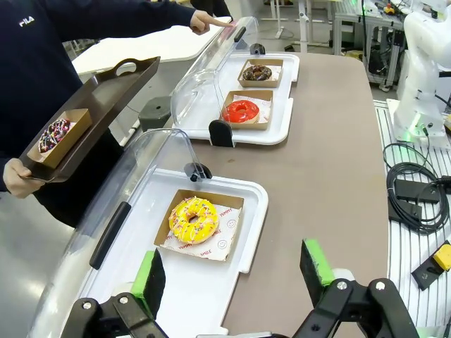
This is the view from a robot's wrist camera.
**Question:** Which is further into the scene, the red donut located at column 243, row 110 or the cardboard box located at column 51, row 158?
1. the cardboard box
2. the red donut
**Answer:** 2. the red donut

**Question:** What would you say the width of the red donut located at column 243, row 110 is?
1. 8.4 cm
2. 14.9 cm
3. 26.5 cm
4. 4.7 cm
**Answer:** 1. 8.4 cm

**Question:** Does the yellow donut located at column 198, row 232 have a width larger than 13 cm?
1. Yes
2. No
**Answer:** 2. No

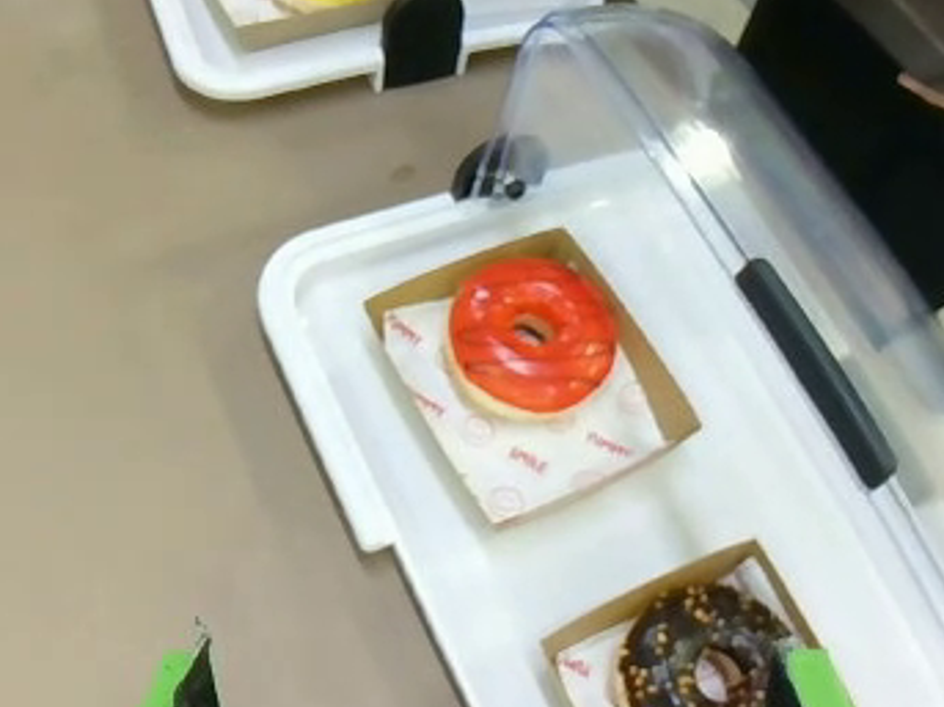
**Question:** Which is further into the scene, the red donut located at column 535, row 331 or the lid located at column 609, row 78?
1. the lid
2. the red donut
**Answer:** 2. the red donut

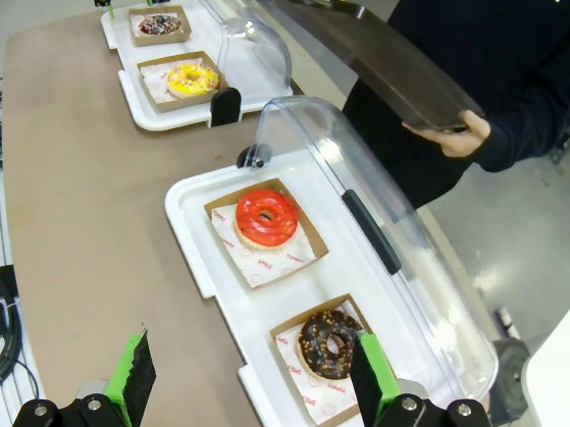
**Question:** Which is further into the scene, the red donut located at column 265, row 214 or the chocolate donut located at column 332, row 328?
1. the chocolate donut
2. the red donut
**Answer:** 2. the red donut

